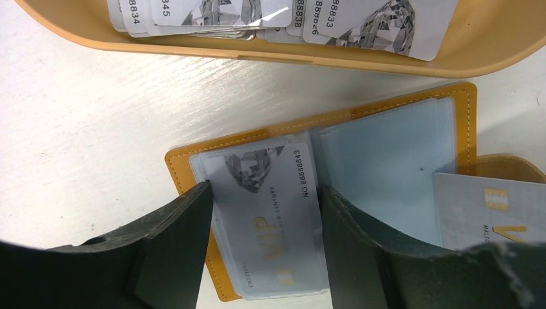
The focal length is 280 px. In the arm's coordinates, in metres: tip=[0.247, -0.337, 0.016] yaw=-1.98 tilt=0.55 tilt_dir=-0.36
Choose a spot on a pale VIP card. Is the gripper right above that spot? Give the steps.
Pale VIP card: pixel (492, 209)
Spot straight below the gripper: (268, 188)
Gap right in the image ≈ 0.107 m
Gap up in the image ≈ -0.001 m
Image right, in the arm's axes = (cos(yaw), sin(yaw)) = (cos(-1.98), sin(-1.98)) = (-0.398, -0.917)
Image up, in the arm's axes = (-sin(yaw), cos(yaw)) = (0.917, -0.398)
Move = gap right × image right + gap up × image up = 0.107 × (-0.398, -0.917) + (-0.001) × (0.917, -0.398) = (-0.044, -0.098) m
Goal = tip + move = (0.247, -0.337) + (-0.044, -0.098) = (0.203, -0.435) m
Length of the move = √((-0.044)² + (-0.098)²) = 0.107 m
Lined up (within 0.02 m)? 0.107 ≥ 0.02, so no
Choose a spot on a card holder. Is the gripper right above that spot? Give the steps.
Card holder: pixel (460, 91)
Spot straight below the gripper: (268, 188)
Gap right in the image ≈ 0.095 m
Gap up in the image ≈ 0.051 m
Image right, in the arm's axes = (cos(yaw), sin(yaw)) = (cos(-1.98), sin(-1.98)) = (-0.398, -0.917)
Image up, in the arm's axes = (-sin(yaw), cos(yaw)) = (0.917, -0.398)
Move = gap right × image right + gap up × image up = 0.095 × (-0.398, -0.917) + 0.051 × (0.917, -0.398) = (0.009, -0.107) m
Goal = tip + move = (0.247, -0.337) + (0.009, -0.107) = (0.256, -0.444) m
Length of the move = √(0.009² + (-0.107)²) = 0.107 m
Lined up (within 0.02 m)? 0.107 ≥ 0.02, so no
